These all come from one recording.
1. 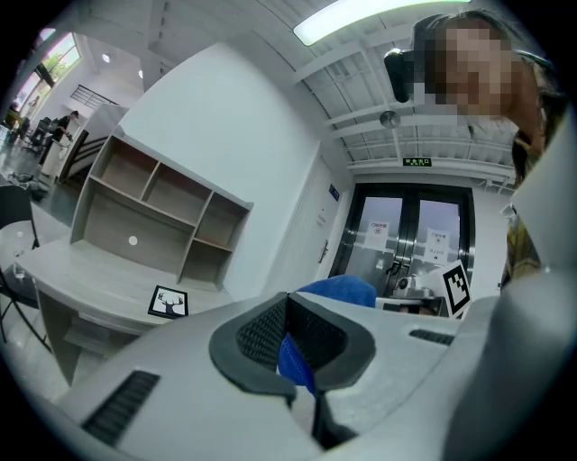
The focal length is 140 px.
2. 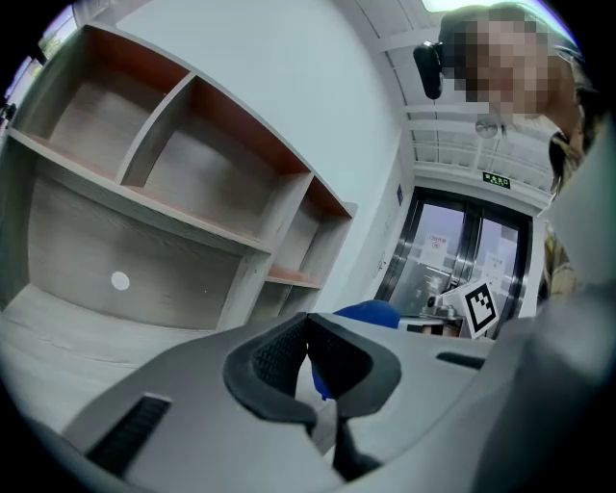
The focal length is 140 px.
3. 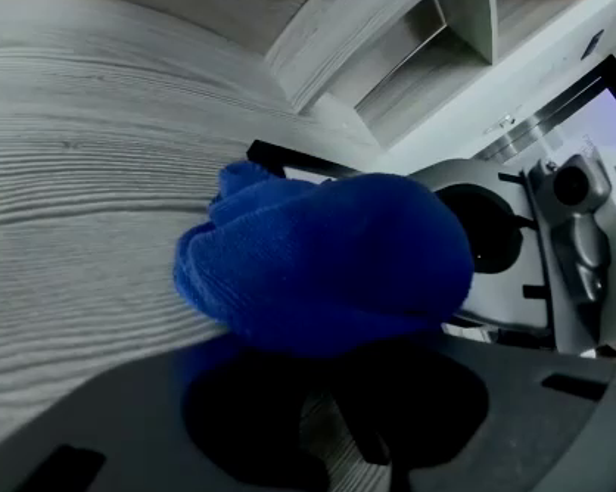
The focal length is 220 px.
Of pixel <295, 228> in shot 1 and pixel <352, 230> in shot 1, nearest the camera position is pixel <295, 228> in shot 1.
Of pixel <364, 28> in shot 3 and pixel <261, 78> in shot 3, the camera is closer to pixel <364, 28> in shot 3.
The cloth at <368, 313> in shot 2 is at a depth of 15.3 cm.
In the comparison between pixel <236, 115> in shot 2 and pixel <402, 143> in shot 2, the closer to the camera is pixel <236, 115> in shot 2.
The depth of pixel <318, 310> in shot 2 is 83.4 cm.
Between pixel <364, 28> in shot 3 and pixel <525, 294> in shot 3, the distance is 25.7 cm.
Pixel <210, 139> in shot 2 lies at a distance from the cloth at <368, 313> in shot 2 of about 45.9 cm.
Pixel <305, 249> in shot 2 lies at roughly 59.8 cm from the camera.
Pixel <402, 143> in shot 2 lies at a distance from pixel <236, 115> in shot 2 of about 164.5 cm.
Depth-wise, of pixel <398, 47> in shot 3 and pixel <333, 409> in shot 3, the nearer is pixel <333, 409> in shot 3.
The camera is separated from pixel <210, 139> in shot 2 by 26.1 cm.
